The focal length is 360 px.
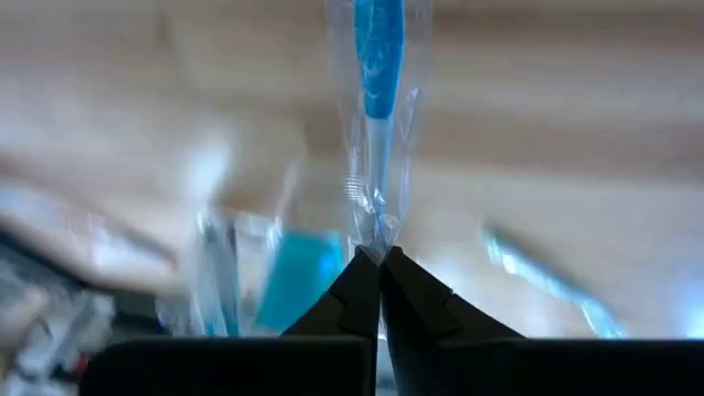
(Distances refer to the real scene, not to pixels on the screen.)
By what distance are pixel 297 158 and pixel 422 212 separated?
0.09m

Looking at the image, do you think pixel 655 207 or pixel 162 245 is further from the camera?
pixel 162 245

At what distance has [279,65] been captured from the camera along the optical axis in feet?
0.51

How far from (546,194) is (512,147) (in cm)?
4.0

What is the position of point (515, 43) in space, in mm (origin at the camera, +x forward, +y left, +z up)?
(128, -58, 57)

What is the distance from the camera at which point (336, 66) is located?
0.15 meters

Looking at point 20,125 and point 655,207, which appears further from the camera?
point 20,125

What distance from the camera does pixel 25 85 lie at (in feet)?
0.66

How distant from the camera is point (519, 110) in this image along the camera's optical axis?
150 mm

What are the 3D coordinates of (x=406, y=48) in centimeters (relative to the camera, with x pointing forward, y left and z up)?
(13.8, -2.0, 5.9)

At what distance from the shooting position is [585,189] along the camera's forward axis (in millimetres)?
178

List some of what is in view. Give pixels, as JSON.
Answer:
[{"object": "blue toothbrush", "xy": [377, 66]}]

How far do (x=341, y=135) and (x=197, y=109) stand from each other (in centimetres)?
7.9

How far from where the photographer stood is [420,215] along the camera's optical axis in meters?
0.23

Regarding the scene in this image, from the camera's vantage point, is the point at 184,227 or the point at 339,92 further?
the point at 184,227

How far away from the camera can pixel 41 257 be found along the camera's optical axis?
1.485ft

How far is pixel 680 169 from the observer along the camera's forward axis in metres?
0.16

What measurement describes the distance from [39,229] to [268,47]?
41.2cm
